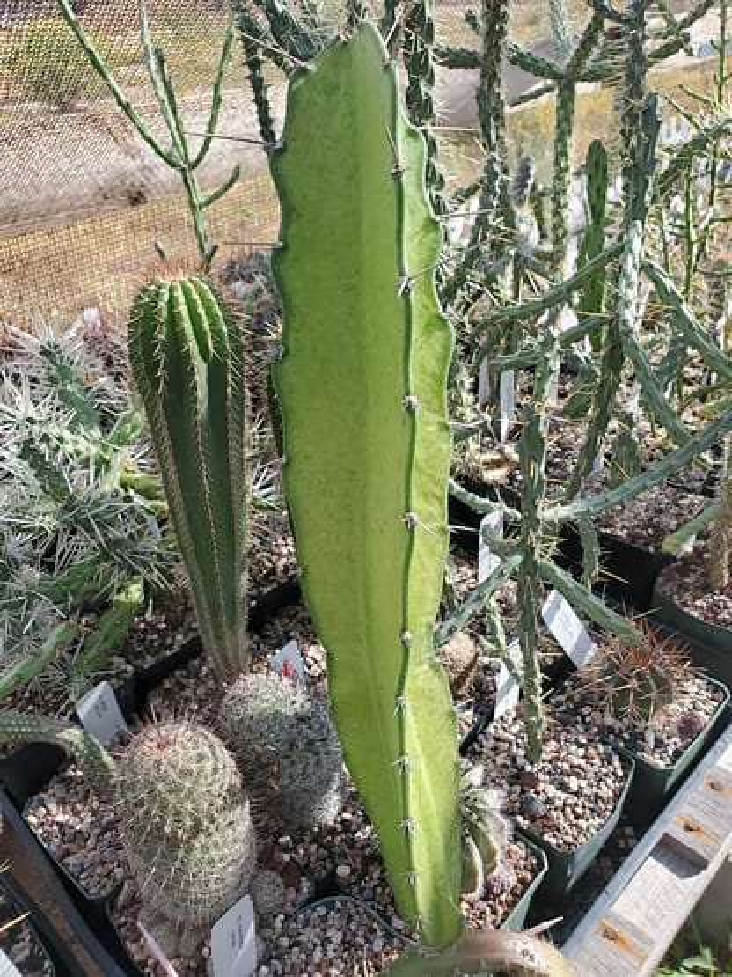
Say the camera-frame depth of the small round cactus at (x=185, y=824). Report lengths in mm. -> Approximately 559 mm.
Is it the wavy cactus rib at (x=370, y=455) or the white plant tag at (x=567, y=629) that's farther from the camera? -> The farther one is the white plant tag.
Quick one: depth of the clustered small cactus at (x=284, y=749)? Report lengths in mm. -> 626 mm from the camera.
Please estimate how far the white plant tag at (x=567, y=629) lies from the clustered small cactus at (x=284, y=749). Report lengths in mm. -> roughly 188 mm
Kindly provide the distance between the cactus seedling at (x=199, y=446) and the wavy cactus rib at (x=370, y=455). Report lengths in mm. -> I'd say 166 mm.
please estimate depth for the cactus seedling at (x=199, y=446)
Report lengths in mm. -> Looks like 647 mm.
